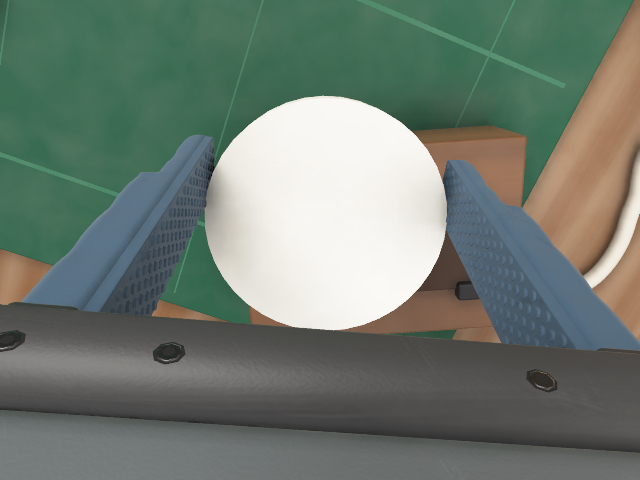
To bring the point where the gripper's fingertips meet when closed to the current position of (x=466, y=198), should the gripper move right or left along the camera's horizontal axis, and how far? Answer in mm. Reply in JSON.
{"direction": "right", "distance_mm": 50}

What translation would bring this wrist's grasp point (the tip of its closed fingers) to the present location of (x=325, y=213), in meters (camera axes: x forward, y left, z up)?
(-0.013, 0.002, -0.018)

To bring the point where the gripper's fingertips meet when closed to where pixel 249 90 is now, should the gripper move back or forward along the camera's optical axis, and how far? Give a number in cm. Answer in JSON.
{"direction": "forward", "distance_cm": 12.2}

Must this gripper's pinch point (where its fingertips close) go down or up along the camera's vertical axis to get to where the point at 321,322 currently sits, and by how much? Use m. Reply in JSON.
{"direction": "down", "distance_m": 0.066}

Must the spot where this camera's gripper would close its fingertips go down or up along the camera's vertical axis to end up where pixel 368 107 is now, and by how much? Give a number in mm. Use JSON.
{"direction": "up", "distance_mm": 22}

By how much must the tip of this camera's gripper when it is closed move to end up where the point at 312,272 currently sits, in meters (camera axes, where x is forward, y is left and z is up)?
(-0.004, 0.007, -0.043)

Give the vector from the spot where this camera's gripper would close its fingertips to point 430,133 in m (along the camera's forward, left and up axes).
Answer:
(0.112, -0.071, 0.043)

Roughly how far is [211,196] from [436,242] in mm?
95

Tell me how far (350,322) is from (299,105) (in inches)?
3.77

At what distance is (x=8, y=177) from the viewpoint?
34.7 cm

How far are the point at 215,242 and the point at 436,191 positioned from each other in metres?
0.093

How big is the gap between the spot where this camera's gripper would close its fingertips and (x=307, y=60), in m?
0.150

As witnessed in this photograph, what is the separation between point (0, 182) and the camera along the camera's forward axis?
0.348m

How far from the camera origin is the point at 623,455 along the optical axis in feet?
0.210

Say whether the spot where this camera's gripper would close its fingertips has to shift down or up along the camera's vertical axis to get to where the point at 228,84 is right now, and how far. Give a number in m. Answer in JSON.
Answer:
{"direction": "up", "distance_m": 0.079}

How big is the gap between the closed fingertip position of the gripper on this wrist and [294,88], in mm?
146

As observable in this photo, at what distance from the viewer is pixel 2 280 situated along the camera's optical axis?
1.258 ft

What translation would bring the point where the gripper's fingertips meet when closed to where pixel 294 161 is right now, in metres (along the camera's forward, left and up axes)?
(-0.020, 0.014, 0.002)

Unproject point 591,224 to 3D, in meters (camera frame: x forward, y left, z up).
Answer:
(0.373, -0.214, 0.012)

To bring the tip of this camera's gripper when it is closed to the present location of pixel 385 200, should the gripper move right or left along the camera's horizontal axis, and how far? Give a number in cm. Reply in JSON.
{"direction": "right", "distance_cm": 2.3}
